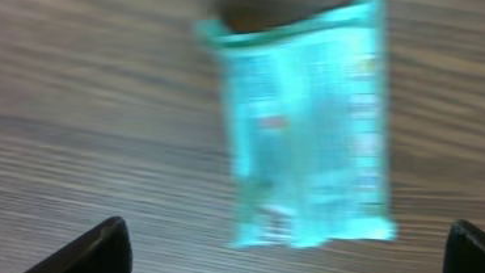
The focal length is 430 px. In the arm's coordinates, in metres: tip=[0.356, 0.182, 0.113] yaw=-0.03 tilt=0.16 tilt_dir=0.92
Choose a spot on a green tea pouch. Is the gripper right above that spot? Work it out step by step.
Green tea pouch: pixel (304, 67)
Going straight down, the gripper lands at: (266, 97)
Error right in the picture ≈ 0.018 m
Error up in the picture ≈ 0.014 m
Picture right, in the arm's axes = (cos(yaw), sin(yaw)) = (cos(-0.03), sin(-0.03)) = (1.000, -0.030)
Picture up, in the arm's axes = (-sin(yaw), cos(yaw)) = (0.030, 1.000)
Move = error right * picture right + error up * picture up = 0.018 * (1.000, -0.030) + 0.014 * (0.030, 1.000) = (0.018, 0.013) m
Goal = tip + move = (0.356, 0.182) + (0.018, 0.013) = (0.374, 0.195) m
Distance to move = sqrt(0.018^2 + 0.013^2) = 0.022 m
Lined up (within 0.02 m)? 0.022 >= 0.02, so no
